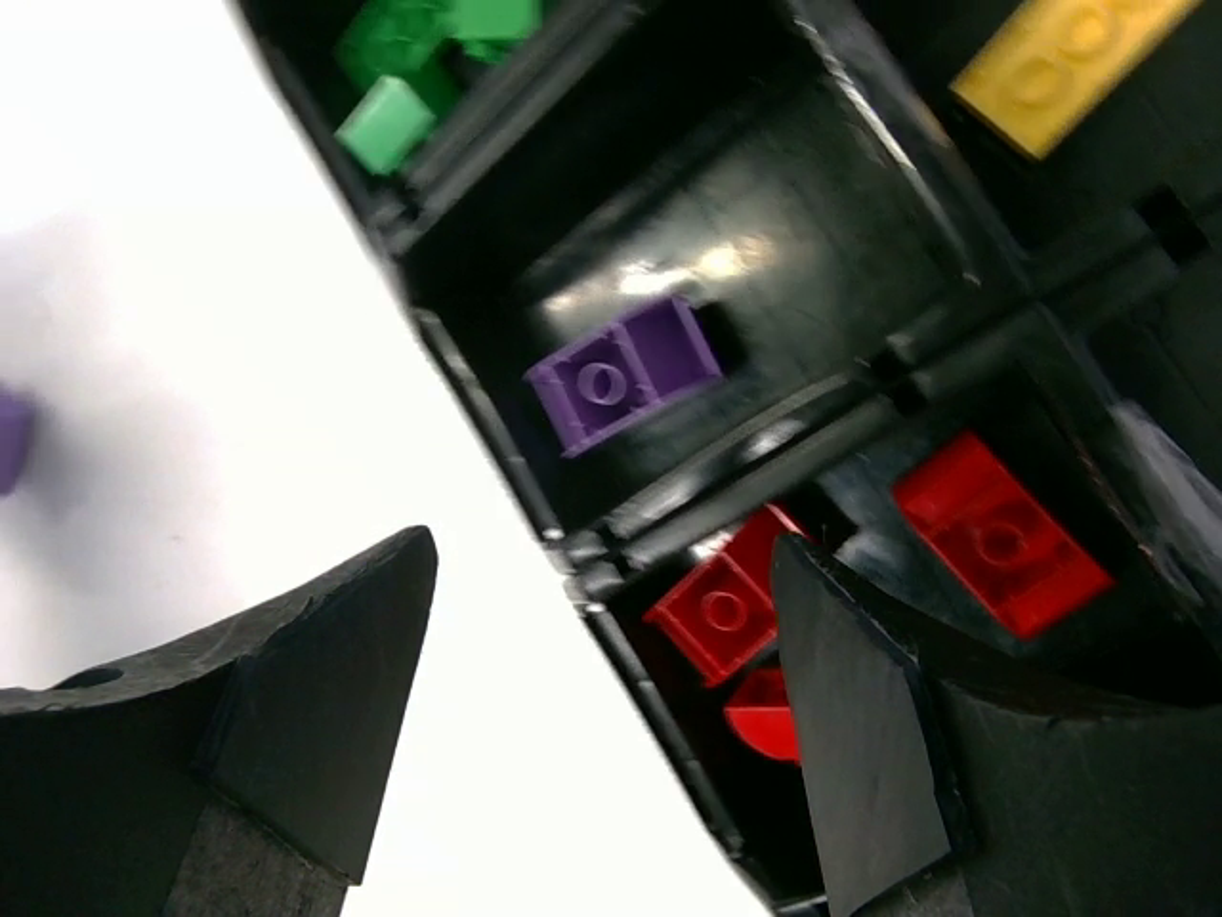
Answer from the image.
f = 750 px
(1) What's the depth to the red lego at (974, 514)? Report lengths in centimetres. A rough figure will do.
Solution: 23 centimetres
(2) Could you tell me how long the red lego at (974, 514) is in the real world? Report lengths in centimetres. A rough figure will do.
Solution: 6 centimetres
(3) Width of the red lego at (974, 514) please. Report lengths in centimetres. A rough figure will do.
Solution: 3 centimetres
(4) Okay, and how long is the purple brick at (613, 377)? Report lengths in centimetres. A rough figure will do.
Solution: 6 centimetres
(5) Width of the purple brick at (613, 377) please. Report lengths in centimetres. A rough figure will do.
Solution: 3 centimetres
